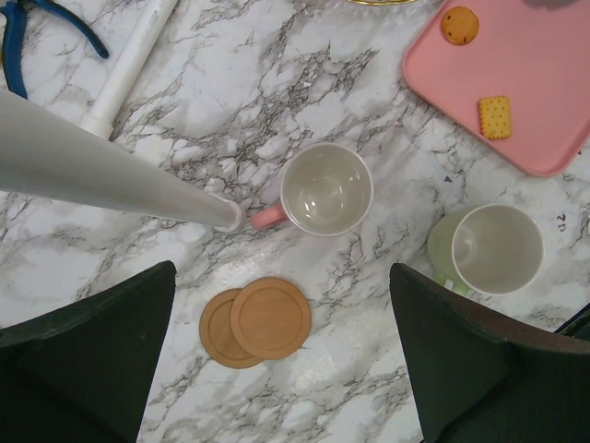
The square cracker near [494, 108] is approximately 3.4cm in width.
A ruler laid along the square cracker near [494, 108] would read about 4.7cm.
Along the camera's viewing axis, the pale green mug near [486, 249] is 38.5cm out.
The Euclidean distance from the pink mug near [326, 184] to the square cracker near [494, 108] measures 20.8cm.
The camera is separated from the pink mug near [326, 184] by 40.5cm.
